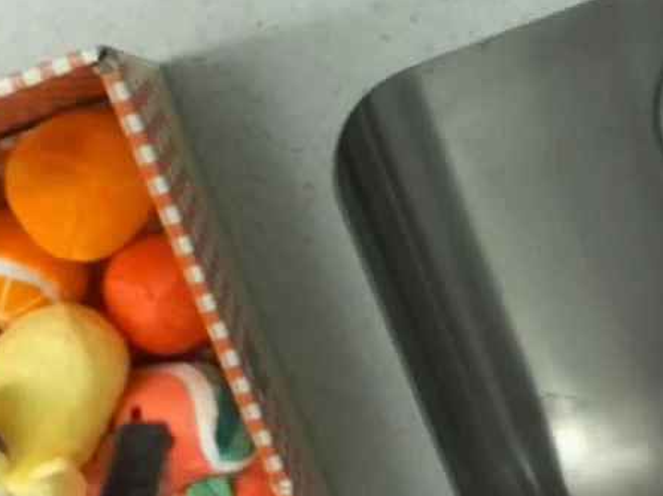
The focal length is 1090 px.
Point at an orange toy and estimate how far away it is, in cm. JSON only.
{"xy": [73, 180], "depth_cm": 39.8}
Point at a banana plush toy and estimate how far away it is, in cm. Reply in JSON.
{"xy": [21, 411], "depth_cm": 41.1}
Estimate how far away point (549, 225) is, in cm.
56.0
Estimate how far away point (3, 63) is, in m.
0.45
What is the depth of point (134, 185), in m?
0.41
